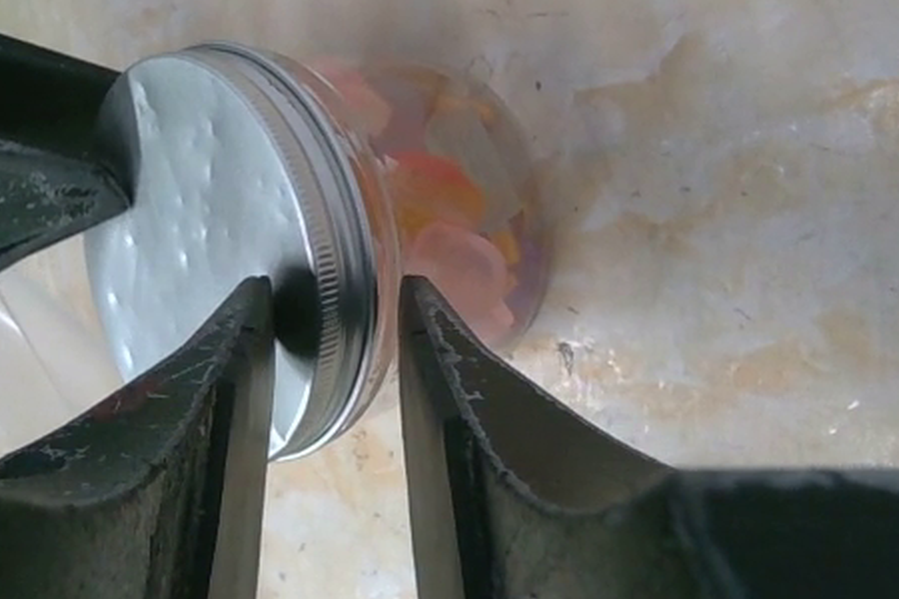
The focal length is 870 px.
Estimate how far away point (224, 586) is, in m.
0.09
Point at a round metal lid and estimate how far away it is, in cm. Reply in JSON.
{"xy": [246, 212], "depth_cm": 15.4}
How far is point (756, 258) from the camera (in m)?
0.16
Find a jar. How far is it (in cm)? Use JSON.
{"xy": [328, 176], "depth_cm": 14.6}
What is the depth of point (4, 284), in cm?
41.2
